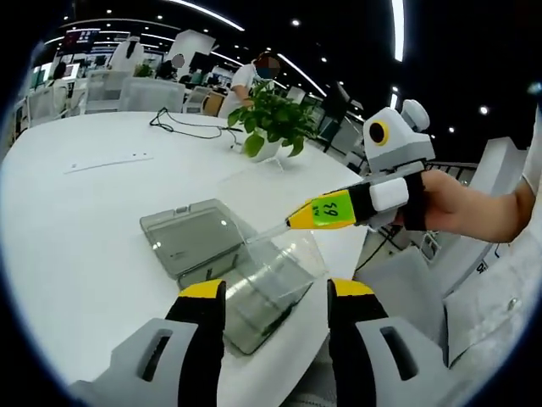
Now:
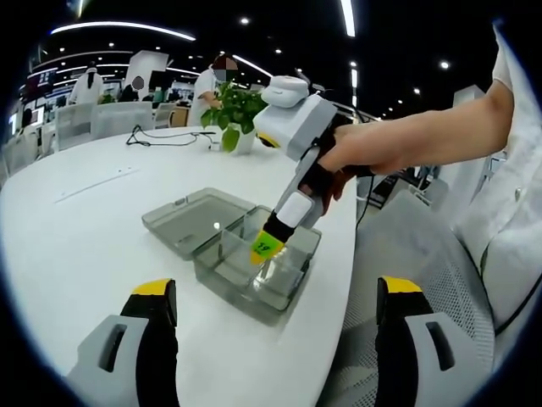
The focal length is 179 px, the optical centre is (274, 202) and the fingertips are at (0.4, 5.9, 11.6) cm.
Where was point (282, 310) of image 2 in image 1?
[248, 355]
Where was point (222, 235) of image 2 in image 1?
[214, 259]
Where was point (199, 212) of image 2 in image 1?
[199, 225]
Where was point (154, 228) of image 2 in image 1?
[150, 233]
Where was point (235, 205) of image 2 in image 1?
[236, 227]
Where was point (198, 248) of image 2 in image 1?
[188, 269]
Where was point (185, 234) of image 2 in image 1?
[179, 249]
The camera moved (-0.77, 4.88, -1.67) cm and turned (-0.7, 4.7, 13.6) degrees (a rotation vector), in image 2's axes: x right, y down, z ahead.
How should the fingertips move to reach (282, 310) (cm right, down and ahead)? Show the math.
In image 1: (248, 355)
Lens distortion: too large to triangulate
Depth ≈ 14.0 cm
Right of the camera ≈ 0.7 cm
Down from the camera ≈ 9.8 cm
From the fingertips = (right, down, depth) − fingertips = (0.7, 9.8, 14.0) − (0.4, 5.9, 11.6) = (0.3, 3.9, 2.4) cm
Between the fingers? no
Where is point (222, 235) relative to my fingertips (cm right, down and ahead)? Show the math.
In image 1: (214, 259)
Lens distortion: too large to triangulate
Depth ≈ 21.5 cm
Right of the camera ≈ -6.6 cm
Down from the camera ≈ 4.1 cm
From the fingertips = (right, down, depth) − fingertips = (-6.6, 4.1, 21.5) − (0.4, 5.9, 11.6) = (-7.0, -1.8, 9.9) cm
Between the fingers? no
